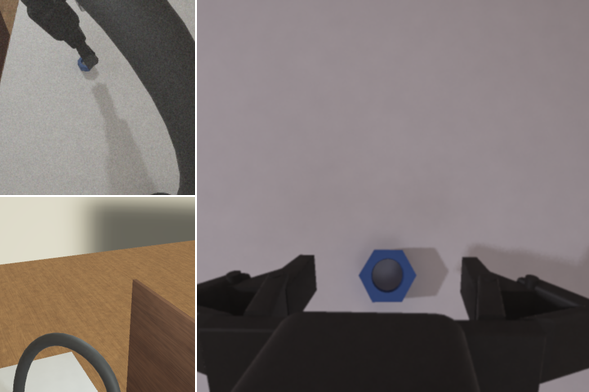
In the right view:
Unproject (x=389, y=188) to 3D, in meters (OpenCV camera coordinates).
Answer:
(-0.002, -0.005, 0.199)

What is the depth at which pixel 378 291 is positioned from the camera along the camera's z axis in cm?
16.4

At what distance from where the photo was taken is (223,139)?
205 millimetres

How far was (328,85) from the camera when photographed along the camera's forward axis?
0.220 m

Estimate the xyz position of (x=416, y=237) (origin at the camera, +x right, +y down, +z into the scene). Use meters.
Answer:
(0.018, 0.030, 0.190)

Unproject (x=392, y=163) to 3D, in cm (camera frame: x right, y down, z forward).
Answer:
(0.0, -2.5, 20.4)

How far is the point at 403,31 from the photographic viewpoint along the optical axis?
0.238 meters

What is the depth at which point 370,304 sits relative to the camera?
17.7cm

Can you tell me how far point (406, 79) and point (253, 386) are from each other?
8.88 inches

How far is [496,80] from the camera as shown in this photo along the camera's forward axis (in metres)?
0.227

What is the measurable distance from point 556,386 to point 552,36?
0.293 metres

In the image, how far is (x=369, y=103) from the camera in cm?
21.7

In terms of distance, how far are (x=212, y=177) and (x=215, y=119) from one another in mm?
47

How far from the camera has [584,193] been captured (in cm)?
20.2

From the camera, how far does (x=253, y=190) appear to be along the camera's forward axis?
0.196 metres
